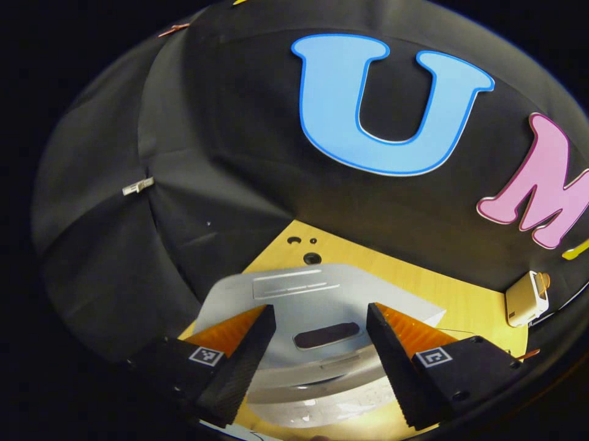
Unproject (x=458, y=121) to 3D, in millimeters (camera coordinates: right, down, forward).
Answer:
(254, -191, 196)

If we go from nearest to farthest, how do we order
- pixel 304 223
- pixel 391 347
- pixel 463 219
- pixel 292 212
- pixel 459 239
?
pixel 391 347
pixel 463 219
pixel 459 239
pixel 292 212
pixel 304 223

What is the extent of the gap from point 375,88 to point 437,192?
258mm

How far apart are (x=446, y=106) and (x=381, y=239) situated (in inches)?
17.04

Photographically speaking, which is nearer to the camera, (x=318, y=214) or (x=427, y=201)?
(x=427, y=201)

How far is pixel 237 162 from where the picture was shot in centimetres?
52.2

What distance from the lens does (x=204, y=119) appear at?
44.6 cm

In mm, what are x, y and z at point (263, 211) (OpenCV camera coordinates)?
(-110, -38, 687)

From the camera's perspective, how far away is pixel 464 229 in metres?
0.33

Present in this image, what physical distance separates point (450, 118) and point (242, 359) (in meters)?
0.41

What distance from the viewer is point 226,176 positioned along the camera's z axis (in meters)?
0.59

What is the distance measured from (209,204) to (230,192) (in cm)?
9.7

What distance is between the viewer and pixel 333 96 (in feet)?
0.91

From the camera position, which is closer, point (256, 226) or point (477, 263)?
point (477, 263)

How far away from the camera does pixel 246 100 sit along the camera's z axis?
0.36 meters

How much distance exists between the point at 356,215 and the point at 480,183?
0.32 metres

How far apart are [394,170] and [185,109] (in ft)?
1.91

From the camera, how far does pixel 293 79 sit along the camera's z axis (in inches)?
11.01

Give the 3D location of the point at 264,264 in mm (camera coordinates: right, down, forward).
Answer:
(-96, 153, 584)

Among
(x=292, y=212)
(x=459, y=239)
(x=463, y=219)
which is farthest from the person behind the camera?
(x=292, y=212)

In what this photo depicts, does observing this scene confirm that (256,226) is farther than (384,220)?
Yes

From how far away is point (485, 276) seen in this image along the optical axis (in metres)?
0.39

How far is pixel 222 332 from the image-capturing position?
10.2cm
